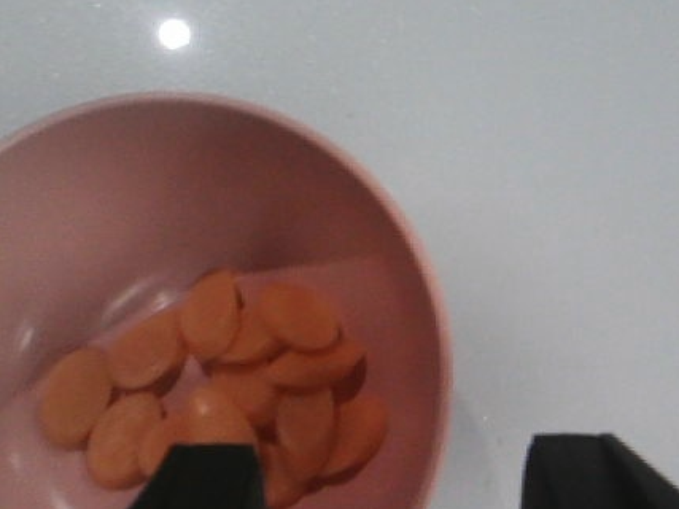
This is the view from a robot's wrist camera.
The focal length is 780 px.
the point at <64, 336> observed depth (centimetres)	24.0
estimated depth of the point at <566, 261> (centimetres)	25.0
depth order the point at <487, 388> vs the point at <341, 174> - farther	point at <487, 388>
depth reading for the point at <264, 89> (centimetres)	26.8
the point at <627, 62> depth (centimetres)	26.8
